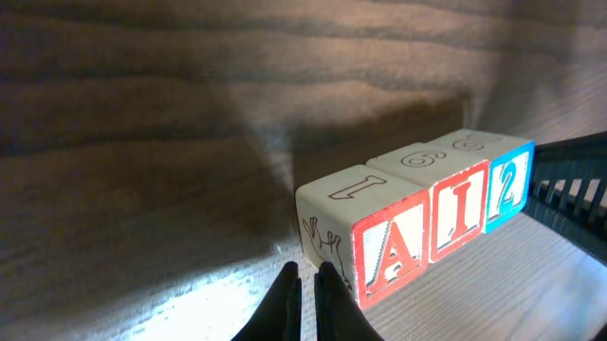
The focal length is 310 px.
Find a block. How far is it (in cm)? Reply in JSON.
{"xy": [363, 208], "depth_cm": 8.2}
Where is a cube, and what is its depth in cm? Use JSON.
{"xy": [506, 151], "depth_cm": 10.8}
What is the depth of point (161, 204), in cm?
8.0
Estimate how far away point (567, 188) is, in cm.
12.8
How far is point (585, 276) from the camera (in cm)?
30.9
